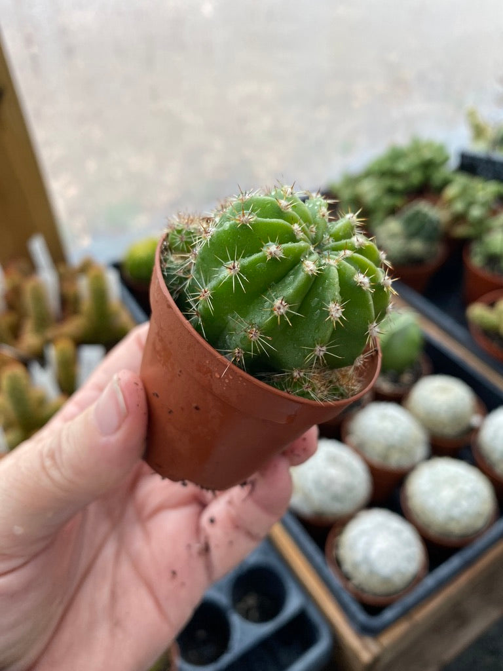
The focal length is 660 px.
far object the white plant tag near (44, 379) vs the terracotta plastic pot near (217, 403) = The white plant tag
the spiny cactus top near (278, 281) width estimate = 59 millimeters
